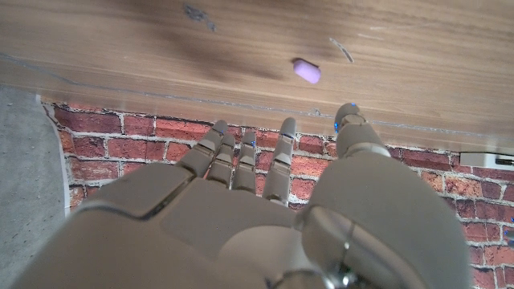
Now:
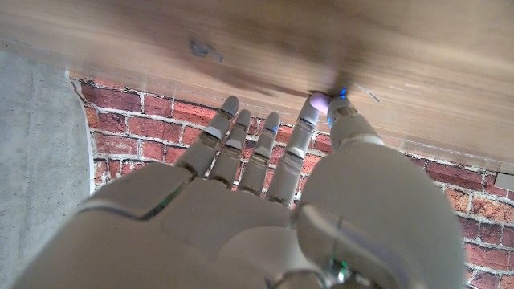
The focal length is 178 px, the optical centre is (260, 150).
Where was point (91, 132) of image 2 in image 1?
[66, 157]
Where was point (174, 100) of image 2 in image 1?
[156, 118]
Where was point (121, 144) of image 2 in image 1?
[100, 169]
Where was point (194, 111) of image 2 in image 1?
[178, 127]
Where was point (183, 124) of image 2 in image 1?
[167, 140]
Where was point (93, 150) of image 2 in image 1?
[68, 176]
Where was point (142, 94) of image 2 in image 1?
[121, 114]
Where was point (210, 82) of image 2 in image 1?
[198, 72]
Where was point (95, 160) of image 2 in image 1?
[70, 186]
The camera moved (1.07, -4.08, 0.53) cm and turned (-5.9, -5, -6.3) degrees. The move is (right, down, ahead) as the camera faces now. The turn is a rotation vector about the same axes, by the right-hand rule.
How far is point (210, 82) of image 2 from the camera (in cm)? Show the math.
In image 1: (198, 72)
Lens distortion: small, but non-square pixels can throw off triangulation
Depth by eye ≈ 19.1 cm
